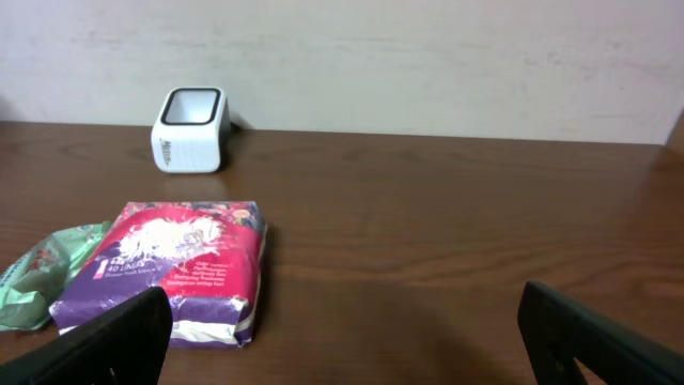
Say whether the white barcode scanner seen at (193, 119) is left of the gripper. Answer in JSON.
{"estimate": true}
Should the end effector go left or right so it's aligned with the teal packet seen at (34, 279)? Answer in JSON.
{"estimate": "left"}
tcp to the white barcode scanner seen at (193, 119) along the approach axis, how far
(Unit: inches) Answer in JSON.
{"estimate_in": 15.5}
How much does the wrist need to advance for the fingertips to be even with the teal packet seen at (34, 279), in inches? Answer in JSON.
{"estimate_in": 5.0}
